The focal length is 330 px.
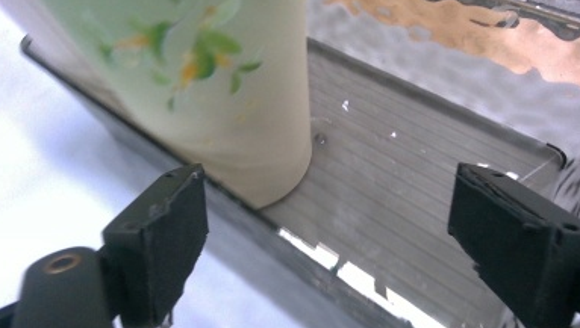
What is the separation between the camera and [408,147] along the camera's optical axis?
0.202 meters

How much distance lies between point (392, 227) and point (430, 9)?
4.81 inches

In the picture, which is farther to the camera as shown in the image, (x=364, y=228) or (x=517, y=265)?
(x=364, y=228)

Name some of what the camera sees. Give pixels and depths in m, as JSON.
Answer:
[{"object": "green bottle", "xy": [199, 65], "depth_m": 0.091}, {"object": "tray", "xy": [402, 209], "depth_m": 0.183}]

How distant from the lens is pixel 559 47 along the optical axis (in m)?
0.153

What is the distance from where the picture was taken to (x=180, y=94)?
0.328 ft

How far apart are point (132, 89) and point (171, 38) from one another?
0.032 m

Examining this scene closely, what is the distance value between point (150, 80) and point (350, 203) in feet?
0.418

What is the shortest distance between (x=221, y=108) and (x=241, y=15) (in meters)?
0.032

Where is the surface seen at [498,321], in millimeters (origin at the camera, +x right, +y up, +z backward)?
(99, -75, -152)

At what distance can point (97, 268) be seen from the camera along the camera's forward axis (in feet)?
0.202

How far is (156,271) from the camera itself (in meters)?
0.068

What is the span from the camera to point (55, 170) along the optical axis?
0.220 metres

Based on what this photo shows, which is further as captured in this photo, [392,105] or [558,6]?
[558,6]

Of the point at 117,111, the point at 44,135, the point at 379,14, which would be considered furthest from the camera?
the point at 44,135

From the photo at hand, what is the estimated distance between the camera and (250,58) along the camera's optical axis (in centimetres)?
9.4

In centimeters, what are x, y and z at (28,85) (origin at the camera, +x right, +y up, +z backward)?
(-20.5, 6.2, -26.2)

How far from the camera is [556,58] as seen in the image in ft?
0.516
